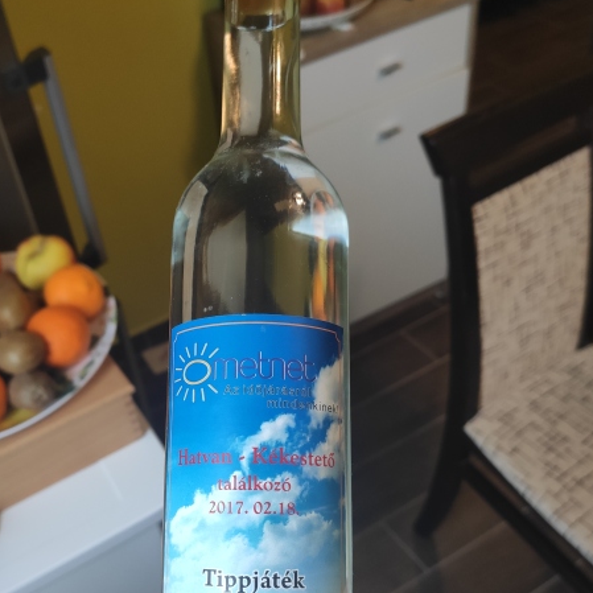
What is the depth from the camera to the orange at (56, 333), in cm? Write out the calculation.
Edges: (27, 329), (90, 329)
Actual size across the line of sight: about 7.1 cm
Apparent size = 90 - 27 = 63 px
Focal length: about 760 px
Distance = focal length * actual size / apparent size = 760 * 7.1 / 63 = 85.7 cm
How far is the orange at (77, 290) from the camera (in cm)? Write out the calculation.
Edges: (42, 292), (104, 292)
Actual size across the line of sight: about 7.2 cm
Apparent size = 104 - 42 = 62 px
Distance = focal length * actual size / apparent size = 760 * 7.2 / 62 = 88.3 cm
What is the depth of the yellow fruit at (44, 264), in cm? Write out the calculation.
Edges: (18, 279), (66, 241)
Actual size across the line of sight: about 7.7 cm
Apparent size = sqrt((66 - 18)^2 + (279 - 241)^2) = 61 px
Distance = focal length * actual size / apparent size = 760 * 7.7 / 61 = 95.9 cm
